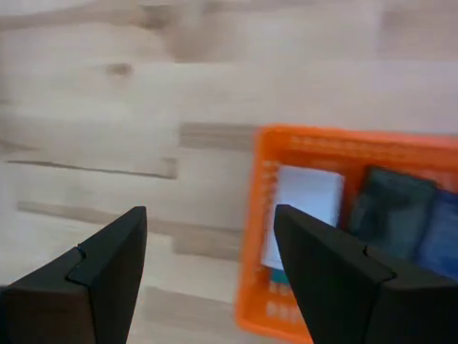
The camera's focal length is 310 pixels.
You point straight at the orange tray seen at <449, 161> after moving 13.4 centimetres right and 0.2 centimetres up.
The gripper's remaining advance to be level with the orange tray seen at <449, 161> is 6.6 centimetres.
